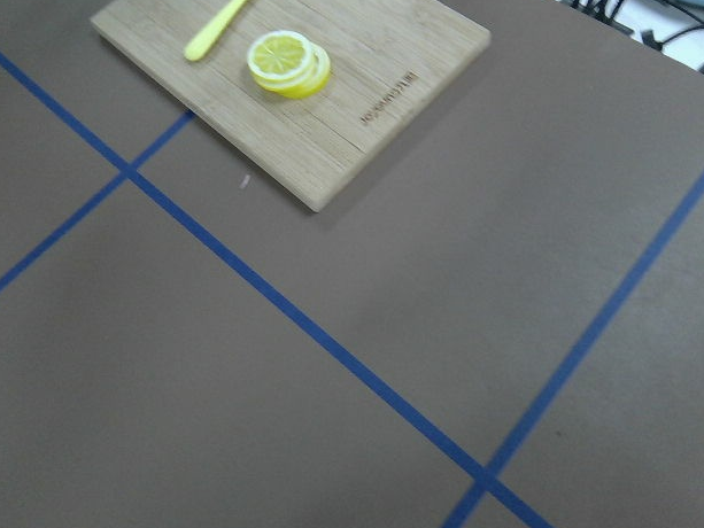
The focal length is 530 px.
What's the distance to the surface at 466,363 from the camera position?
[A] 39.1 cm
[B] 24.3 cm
[A]

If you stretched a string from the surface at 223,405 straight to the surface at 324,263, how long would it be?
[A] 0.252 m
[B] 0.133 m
[B]

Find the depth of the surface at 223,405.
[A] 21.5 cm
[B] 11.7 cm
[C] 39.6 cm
[C]

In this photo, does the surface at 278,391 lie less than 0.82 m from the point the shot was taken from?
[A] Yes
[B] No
[A]

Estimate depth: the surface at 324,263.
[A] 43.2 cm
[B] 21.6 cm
[A]

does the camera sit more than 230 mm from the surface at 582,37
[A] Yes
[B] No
[A]

